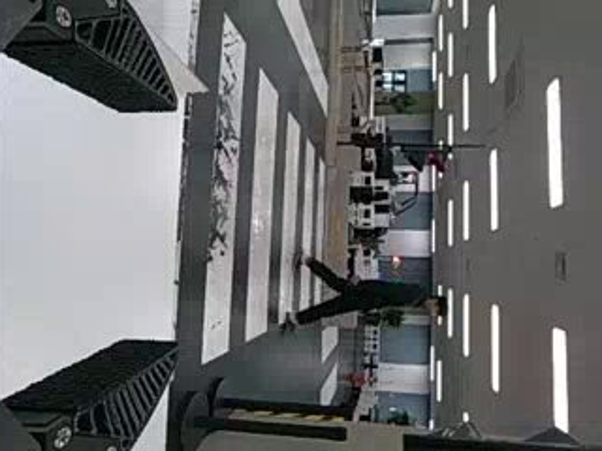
Not the pixel distance, the real one: how far is the surface at (281, 108) from the surface at (174, 29) (feet)?
11.4
Estimate the camera's range to the surface at (29, 198). Answer in feet.
1.4
Could you estimate how much farther the surface at (362, 181) is from the camera than the surface at (478, 350) (feet)?
8.0
What's the depth to the surface at (467, 226) (feet)?
27.5
What's the z-distance of the surface at (281, 108) from the camera (feet)?
13.3
Can you estimate how far the surface at (467, 226) is from the surface at (362, 181) (feet)?
8.4
What's the distance to the surface at (554, 230) from the camera position (feet)?
12.8
